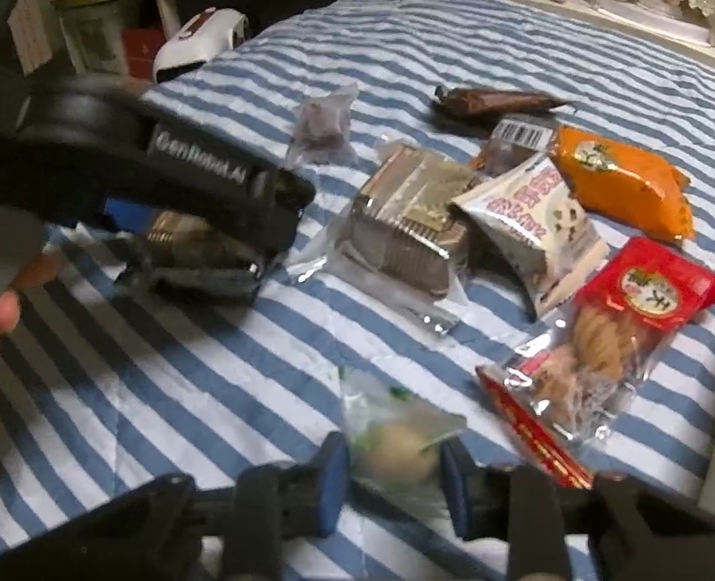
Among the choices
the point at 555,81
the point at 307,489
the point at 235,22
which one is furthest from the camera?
the point at 235,22

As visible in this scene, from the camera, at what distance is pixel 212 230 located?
0.693 feet

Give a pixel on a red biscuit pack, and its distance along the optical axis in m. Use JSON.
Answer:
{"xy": [617, 319], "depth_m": 0.178}

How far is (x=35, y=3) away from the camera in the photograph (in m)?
1.023

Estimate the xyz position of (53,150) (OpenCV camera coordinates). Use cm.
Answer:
(-7.8, -3.7, 10.6)

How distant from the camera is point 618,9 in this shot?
423 millimetres

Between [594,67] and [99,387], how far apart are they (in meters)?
0.412

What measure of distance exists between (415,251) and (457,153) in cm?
10.5

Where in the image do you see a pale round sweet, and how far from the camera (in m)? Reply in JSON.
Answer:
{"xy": [397, 455], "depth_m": 0.128}

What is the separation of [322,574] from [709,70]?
1.652 feet

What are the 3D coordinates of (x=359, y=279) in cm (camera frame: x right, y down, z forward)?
(0.1, -0.5, 22.6)

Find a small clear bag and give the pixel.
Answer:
(323, 125)

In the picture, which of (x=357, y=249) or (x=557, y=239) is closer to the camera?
(x=557, y=239)

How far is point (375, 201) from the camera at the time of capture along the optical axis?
0.217 m

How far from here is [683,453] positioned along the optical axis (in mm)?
163

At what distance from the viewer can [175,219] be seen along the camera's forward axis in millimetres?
221

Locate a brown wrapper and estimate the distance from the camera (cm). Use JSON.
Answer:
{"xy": [490, 102], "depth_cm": 27.4}

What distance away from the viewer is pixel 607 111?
30.3 centimetres

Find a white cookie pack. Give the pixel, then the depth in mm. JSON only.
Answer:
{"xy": [537, 212], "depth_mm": 203}

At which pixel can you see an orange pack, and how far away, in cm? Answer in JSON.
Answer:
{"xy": [617, 179], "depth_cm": 22.9}

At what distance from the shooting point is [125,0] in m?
1.020

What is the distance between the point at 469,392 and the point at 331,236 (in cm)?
10.0

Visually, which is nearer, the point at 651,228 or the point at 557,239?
the point at 557,239
